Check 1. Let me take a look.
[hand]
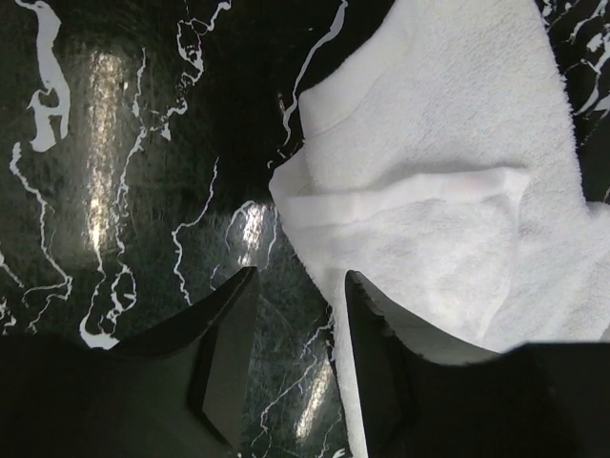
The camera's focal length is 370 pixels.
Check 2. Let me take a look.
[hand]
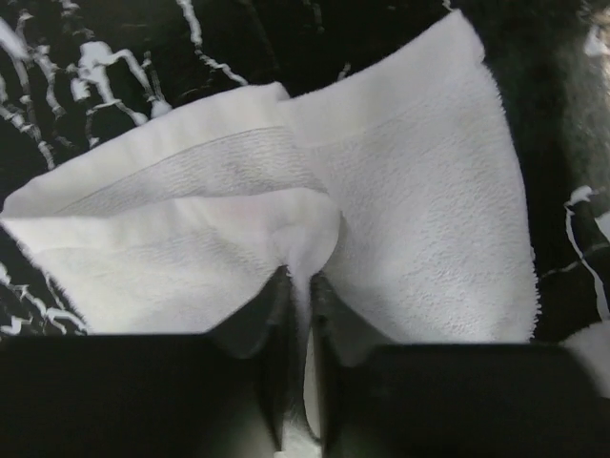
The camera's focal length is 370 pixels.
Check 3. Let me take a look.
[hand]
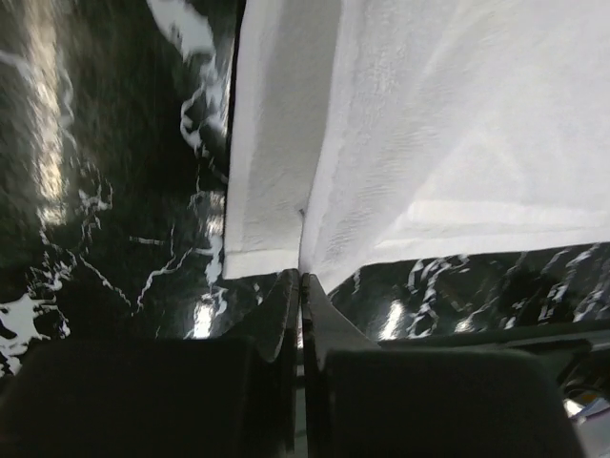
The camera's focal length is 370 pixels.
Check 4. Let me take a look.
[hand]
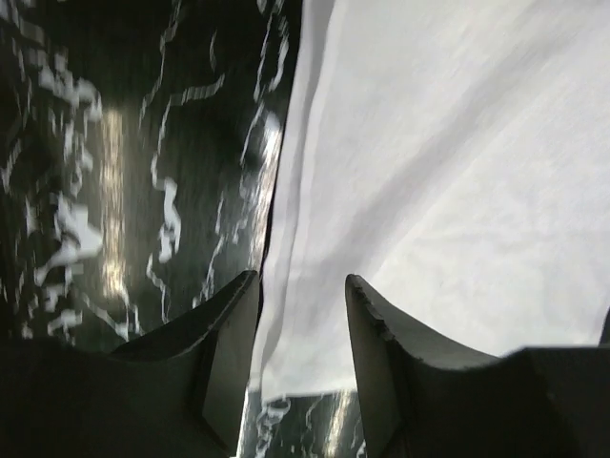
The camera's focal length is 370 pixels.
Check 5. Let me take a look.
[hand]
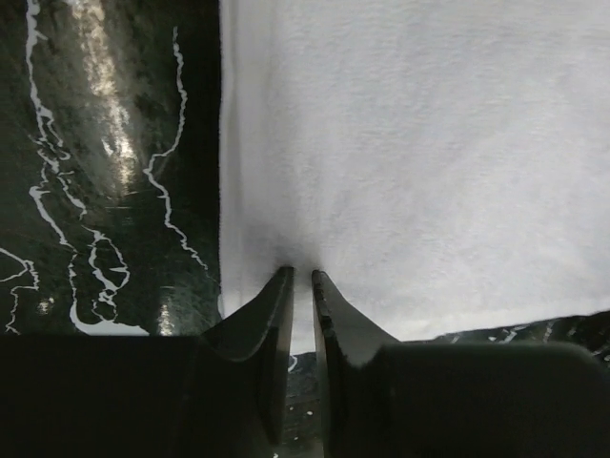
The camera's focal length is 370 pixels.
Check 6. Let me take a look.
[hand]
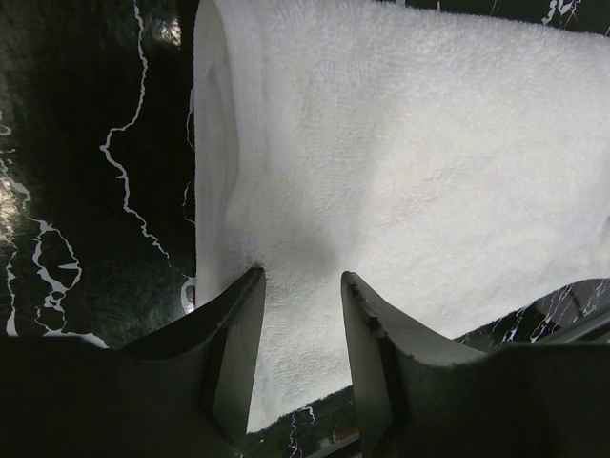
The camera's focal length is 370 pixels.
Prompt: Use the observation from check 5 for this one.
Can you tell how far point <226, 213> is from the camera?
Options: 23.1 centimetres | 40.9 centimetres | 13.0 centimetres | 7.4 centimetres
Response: 13.0 centimetres

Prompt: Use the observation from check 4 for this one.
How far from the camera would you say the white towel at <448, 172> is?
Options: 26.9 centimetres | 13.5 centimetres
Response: 26.9 centimetres

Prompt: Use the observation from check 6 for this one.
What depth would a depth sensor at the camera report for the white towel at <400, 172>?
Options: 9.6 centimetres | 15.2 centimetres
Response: 15.2 centimetres

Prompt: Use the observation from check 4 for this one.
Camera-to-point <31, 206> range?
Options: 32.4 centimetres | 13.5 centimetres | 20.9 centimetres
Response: 20.9 centimetres

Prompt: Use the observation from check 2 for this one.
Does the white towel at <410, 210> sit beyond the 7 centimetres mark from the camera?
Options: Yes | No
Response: Yes

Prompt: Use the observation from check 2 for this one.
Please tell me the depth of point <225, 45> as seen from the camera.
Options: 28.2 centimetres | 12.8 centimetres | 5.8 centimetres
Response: 12.8 centimetres

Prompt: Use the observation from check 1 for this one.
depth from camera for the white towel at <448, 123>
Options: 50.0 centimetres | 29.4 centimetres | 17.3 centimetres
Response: 17.3 centimetres

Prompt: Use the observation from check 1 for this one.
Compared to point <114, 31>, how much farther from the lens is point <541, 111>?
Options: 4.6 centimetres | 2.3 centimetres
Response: 4.6 centimetres

